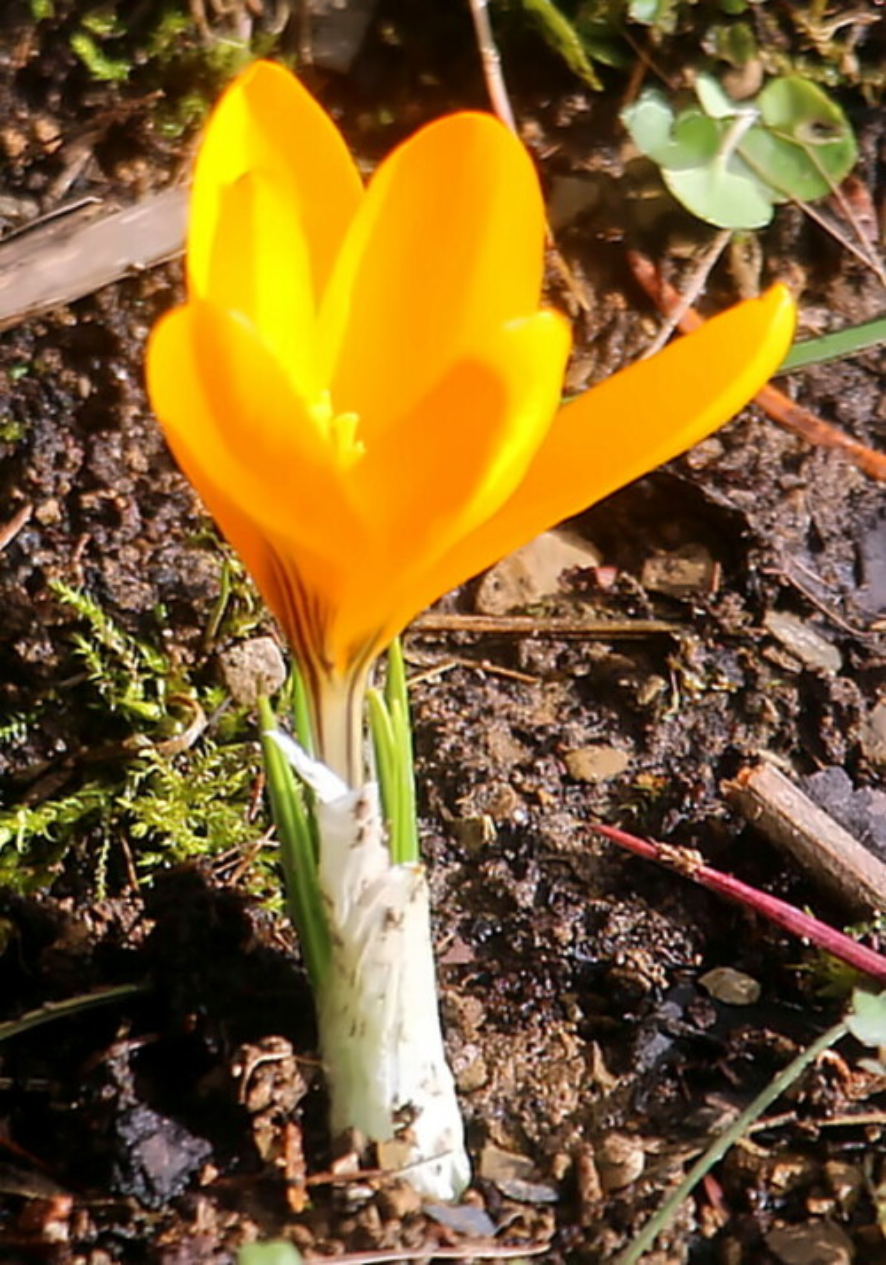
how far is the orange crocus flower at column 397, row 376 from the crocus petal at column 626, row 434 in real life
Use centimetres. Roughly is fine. 2 cm
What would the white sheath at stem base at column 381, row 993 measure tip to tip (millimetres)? 36 mm
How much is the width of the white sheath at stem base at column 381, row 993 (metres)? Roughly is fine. 0.01 m
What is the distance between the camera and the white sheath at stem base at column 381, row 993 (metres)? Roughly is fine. 0.18 m
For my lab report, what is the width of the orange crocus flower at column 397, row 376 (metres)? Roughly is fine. 0.04 m
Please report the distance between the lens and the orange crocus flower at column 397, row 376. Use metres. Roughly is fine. 0.17 m
